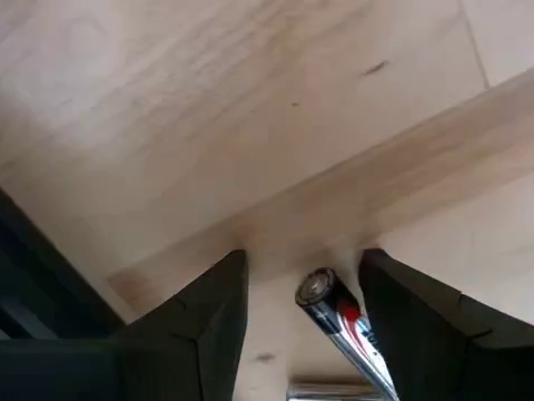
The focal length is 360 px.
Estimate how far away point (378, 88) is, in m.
0.075
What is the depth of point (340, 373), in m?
0.115
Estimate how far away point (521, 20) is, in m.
0.067
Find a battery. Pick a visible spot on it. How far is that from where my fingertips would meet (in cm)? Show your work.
Where the fingertips would meet: at (304, 267), depth ~ 11.0 cm
Battery: at (326, 300), depth ~ 9.3 cm
Ahead = object depth - fingertip depth = 9.3 - 11.0 = -1.7 cm
Right of the fingertips ~ 0.4 cm
Down from the fingertips ~ 0.6 cm
Straight-line distance = sqrt(ahead**2 + right**2 + down**2) = sqrt((-1.7)**2 + 0.4**2 + 0.6**2) = 1.8 cm
